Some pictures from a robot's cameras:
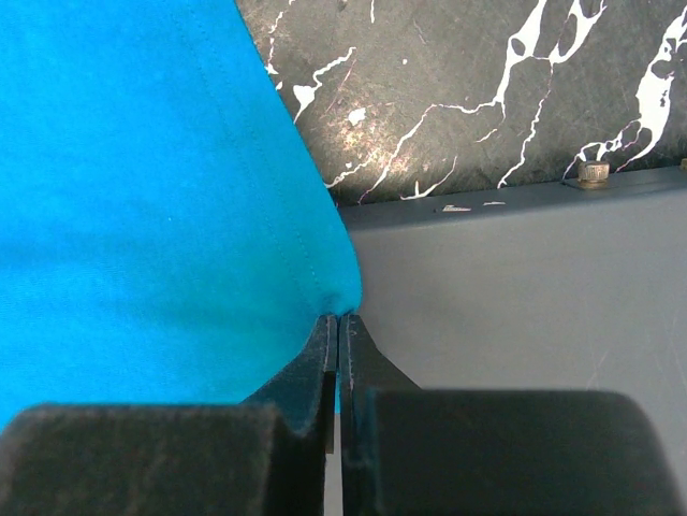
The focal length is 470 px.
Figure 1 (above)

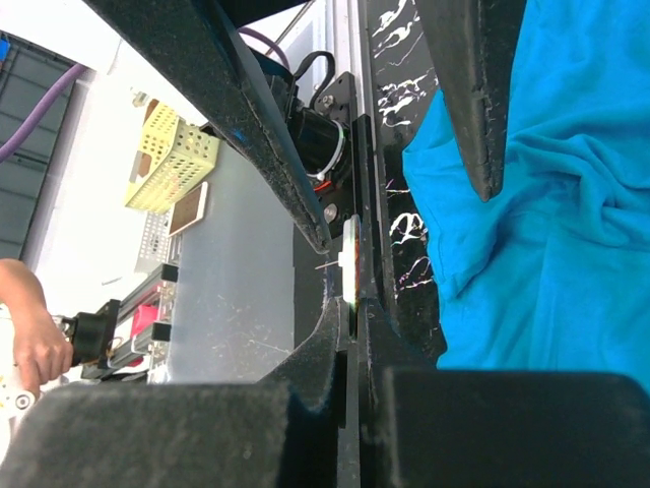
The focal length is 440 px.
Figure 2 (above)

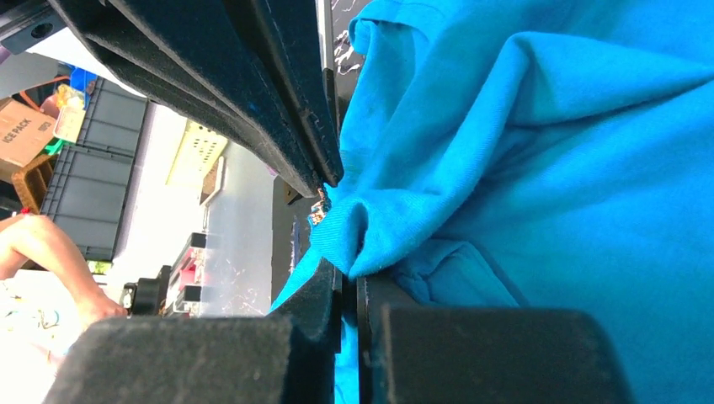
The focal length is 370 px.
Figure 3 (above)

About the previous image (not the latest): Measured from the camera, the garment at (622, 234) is 19.4 cm away.
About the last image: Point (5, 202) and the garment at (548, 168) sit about 285.9 cm from each other.
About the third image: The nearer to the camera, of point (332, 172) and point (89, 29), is point (89, 29).
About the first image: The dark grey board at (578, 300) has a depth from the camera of 16.2 cm.
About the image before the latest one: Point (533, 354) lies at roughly 23.2 cm from the camera.
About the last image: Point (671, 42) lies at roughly 11.4 cm from the camera.
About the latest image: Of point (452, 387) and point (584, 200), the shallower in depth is point (452, 387).
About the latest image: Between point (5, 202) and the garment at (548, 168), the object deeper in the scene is point (5, 202).
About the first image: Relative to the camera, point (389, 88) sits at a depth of 17.3 cm.
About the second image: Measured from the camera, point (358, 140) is 45.8 cm away.
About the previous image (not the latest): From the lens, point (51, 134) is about 223.8 cm away.
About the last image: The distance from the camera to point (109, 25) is 9.3 cm.
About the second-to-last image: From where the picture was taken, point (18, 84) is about 223.8 cm away.
